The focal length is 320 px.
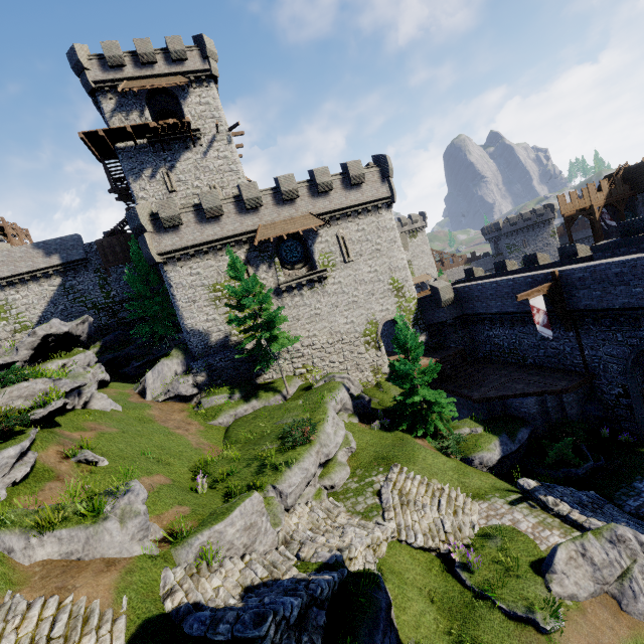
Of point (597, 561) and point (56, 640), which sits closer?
point (56, 640)

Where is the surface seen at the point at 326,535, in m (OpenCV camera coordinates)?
(0.16, 7.68, 11.56)

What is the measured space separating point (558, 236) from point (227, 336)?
74.1 metres

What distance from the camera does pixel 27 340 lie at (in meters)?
21.4

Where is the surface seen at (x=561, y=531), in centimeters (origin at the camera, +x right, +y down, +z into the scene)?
(914, 799, 1226)

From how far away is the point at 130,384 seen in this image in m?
26.5

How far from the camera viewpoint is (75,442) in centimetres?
1315

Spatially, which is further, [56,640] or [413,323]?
[413,323]

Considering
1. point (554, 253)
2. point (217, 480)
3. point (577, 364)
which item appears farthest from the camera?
point (554, 253)

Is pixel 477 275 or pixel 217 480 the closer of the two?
pixel 217 480

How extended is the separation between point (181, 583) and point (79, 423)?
429 inches

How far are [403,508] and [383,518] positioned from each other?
1092 mm

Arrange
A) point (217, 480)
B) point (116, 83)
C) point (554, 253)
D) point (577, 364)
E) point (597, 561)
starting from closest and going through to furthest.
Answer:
point (597, 561) → point (217, 480) → point (577, 364) → point (116, 83) → point (554, 253)

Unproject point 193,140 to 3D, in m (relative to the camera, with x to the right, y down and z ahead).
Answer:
(-11.42, -16.16, 28.66)

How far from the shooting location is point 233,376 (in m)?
24.0

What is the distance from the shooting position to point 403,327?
19406mm

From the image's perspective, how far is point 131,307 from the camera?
2898cm

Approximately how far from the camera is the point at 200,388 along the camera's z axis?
22938mm

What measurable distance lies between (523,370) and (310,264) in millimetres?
18359

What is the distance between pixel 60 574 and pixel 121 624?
2056 mm

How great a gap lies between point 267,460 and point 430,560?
7525mm

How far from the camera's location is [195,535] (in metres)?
9.44

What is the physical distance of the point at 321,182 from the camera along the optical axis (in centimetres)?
2583
